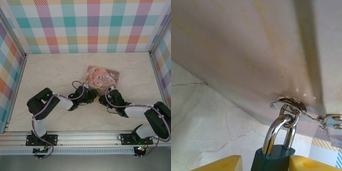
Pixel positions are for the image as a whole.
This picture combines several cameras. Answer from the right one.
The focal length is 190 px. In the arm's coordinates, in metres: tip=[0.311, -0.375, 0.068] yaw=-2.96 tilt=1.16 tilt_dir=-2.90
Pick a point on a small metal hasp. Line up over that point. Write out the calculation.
Small metal hasp: pixel (290, 106)
Where the gripper would land: (265, 165)
Gap right in the image ≈ 0.016 m
Gap up in the image ≈ 0.027 m
Image right, in the arm's axes = (cos(yaw), sin(yaw)) = (cos(-2.96), sin(-2.96)) = (-0.984, -0.181)
Image up, in the arm's axes = (-sin(yaw), cos(yaw)) = (0.181, -0.984)
Move = gap right × image right + gap up × image up = 0.016 × (-0.984, -0.181) + 0.027 × (0.181, -0.984) = (-0.011, -0.029) m
Goal = tip + move = (0.311, -0.375) + (-0.011, -0.029) = (0.300, -0.404) m
Distance to move = √((-0.011)² + (-0.029)²) = 0.031 m
Lined up to begin with (within 0.02 m)? 0.031 ≥ 0.02, so no
